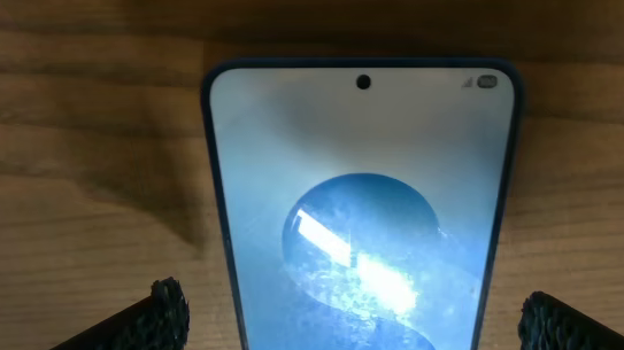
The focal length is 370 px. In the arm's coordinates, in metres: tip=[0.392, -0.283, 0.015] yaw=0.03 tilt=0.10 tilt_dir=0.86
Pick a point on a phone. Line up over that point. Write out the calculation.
Phone: at (362, 207)
Going straight down, the gripper lands at: (346, 287)
Offset right in the image ≈ 0.005 m
Offset up in the image ≈ 0.025 m
Image right, in the arm's axes = (cos(yaw), sin(yaw)) = (cos(0.03), sin(0.03)) = (1.000, 0.030)
Image up, in the arm's axes = (-sin(yaw), cos(yaw)) = (-0.030, 1.000)
Move = offset right × image right + offset up × image up = 0.005 × (1.000, 0.030) + 0.025 × (-0.030, 1.000) = (0.004, 0.025) m
New position = tip + move = (0.392, -0.283) + (0.004, 0.025) = (0.396, -0.258) m
Length of the move = √(0.004² + 0.025²) = 0.025 m
Lined up before the move (within 0.02 m)? 0.025 ≥ 0.02, so no
